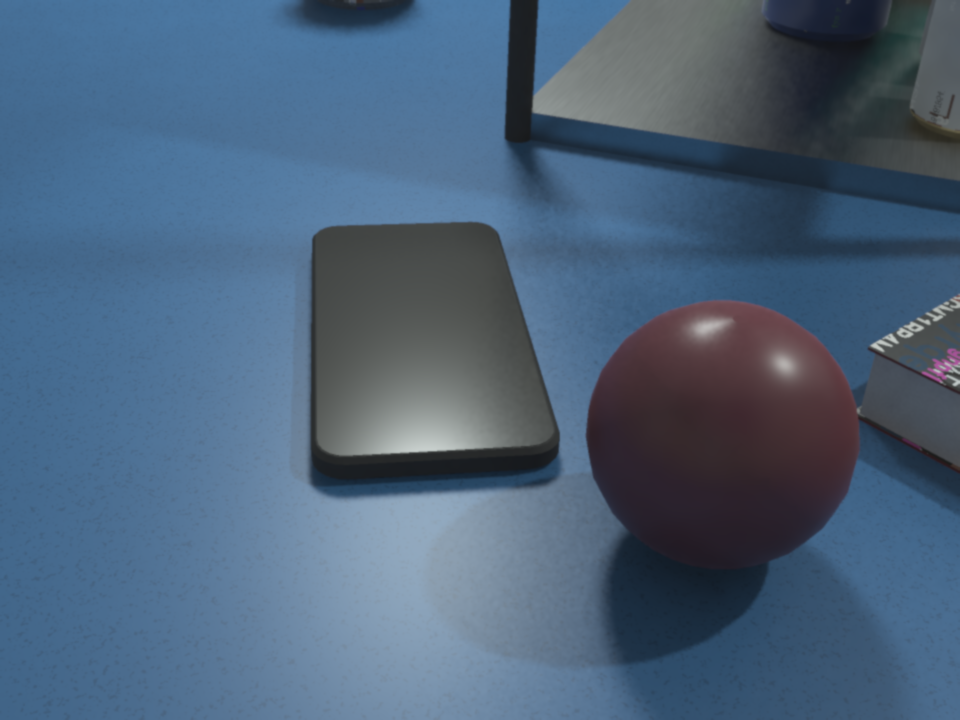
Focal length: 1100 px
[request] With the gripper opened to 4 centimeters, will the ball at pixel (722, 434) fit between the fingers?
[reply] no
[request] I'm wondering how far the phone at pixel (422, 355) is from the ball at pixel (722, 434). Reply in plain English.
[reply] I'd say 12.9 centimeters.
[request] Which has the larger depth value, the ball at pixel (722, 434) or the phone at pixel (422, 355)? Reply in plain English.
[reply] The phone lies farther out.
